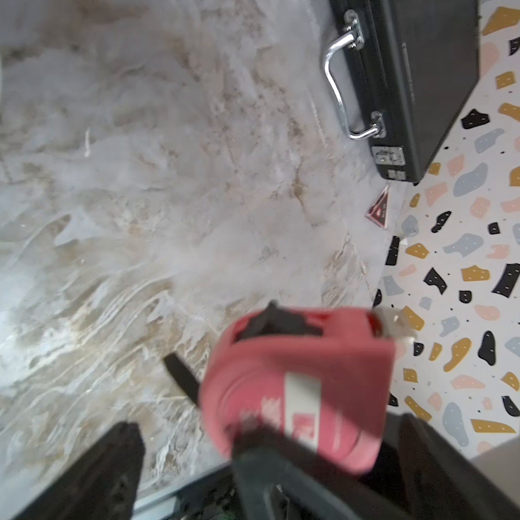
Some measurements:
Which ways, and how much each, should the gripper shift so its fingertips land on the black briefcase at x=406, y=17, in inches? Answer in JSON. Positive means right and down and forward.
=> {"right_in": 5, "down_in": -6, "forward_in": 12}
